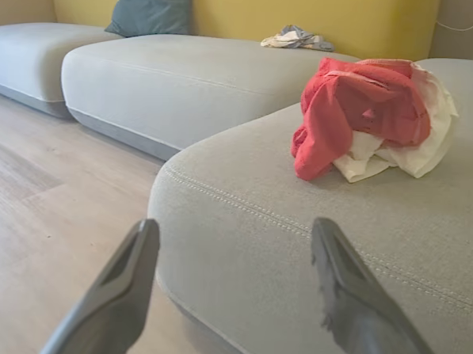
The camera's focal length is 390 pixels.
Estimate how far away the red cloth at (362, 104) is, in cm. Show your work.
True size ≈ 12.4 cm
Endpoints: (303, 124), (415, 87)
Size in the image = sqrt((415 - 303)^2 + (124 - 87)^2) = 118 px
Distance from the camera = focal length * true size / size in the image = 390 * 12.4 / 118 = 41.0 cm
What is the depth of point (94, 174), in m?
1.308
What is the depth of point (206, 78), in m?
1.072
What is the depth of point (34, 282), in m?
0.848
